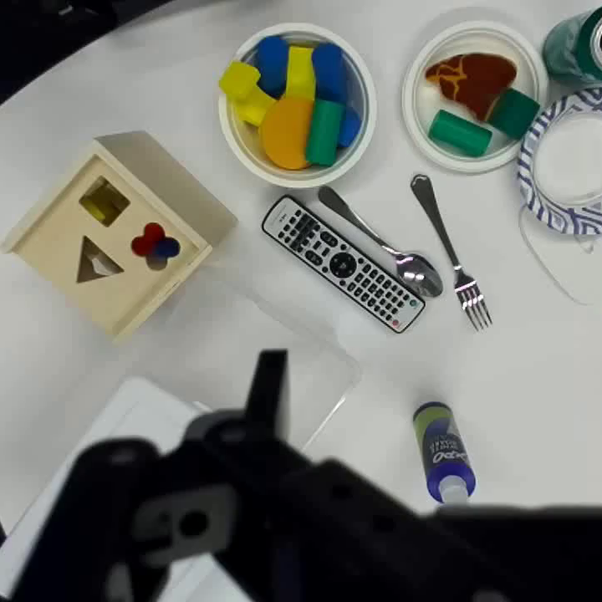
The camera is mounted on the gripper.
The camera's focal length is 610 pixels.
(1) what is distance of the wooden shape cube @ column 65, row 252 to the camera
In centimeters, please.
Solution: 57.4
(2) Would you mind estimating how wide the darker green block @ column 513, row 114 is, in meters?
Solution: 0.042
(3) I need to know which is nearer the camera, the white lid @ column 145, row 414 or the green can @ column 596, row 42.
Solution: green can
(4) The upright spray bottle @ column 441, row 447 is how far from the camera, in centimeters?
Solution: 64.6
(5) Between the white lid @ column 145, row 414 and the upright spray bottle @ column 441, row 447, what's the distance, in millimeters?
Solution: 308
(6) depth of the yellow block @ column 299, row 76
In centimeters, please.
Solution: 60.8
